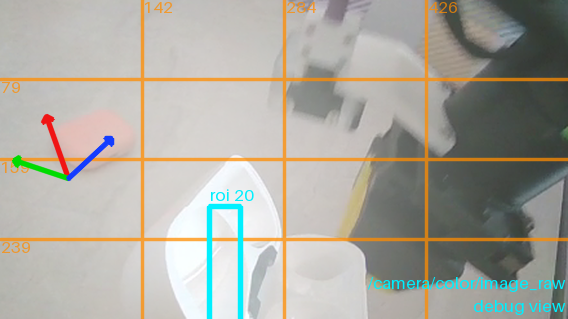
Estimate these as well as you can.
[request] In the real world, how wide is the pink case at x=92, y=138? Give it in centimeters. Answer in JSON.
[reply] {"value_cm": 6}
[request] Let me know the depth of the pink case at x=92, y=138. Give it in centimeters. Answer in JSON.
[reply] {"value_cm": 39}
